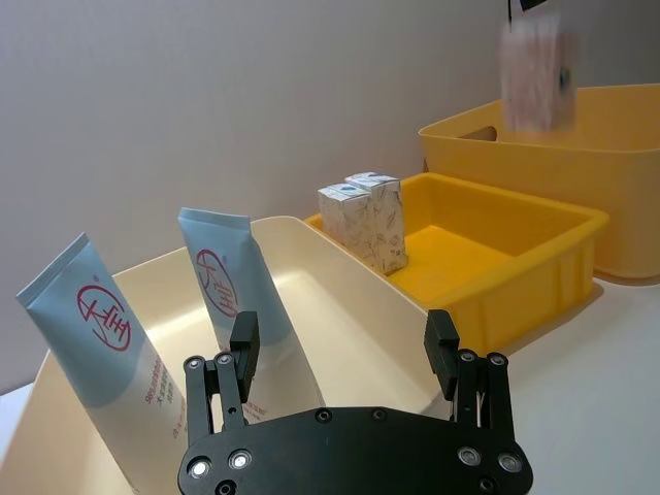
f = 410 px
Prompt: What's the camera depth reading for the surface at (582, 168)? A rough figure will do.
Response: 32 centimeters

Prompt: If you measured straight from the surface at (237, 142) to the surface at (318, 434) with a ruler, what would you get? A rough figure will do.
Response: 39 centimeters

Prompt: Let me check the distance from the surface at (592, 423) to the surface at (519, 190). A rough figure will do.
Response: 22 centimeters

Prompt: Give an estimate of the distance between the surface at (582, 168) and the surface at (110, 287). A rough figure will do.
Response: 34 centimeters

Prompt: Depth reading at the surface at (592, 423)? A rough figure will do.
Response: 24 centimeters

